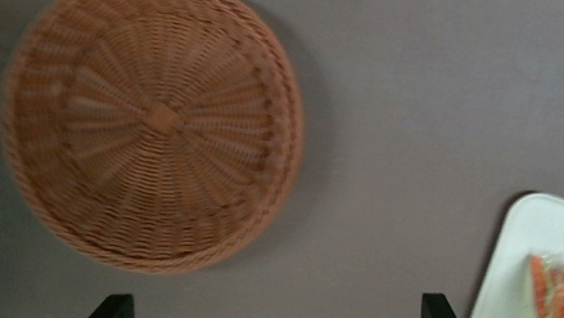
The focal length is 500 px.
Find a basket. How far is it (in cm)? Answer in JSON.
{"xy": [153, 113], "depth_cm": 51.1}
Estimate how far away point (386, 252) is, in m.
0.536
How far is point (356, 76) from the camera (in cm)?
52.2
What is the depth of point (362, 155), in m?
0.528
